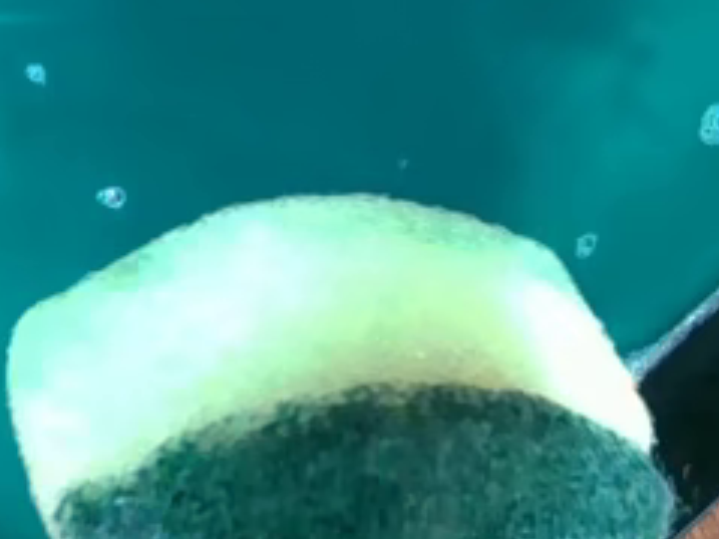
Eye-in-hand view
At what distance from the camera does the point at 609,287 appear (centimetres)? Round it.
~21 centimeters.
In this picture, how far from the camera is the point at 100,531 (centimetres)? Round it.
~6 centimeters.
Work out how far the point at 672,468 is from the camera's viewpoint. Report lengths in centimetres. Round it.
~19 centimeters.
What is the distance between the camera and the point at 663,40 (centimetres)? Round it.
~20 centimeters.
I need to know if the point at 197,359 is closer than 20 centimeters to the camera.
Yes.
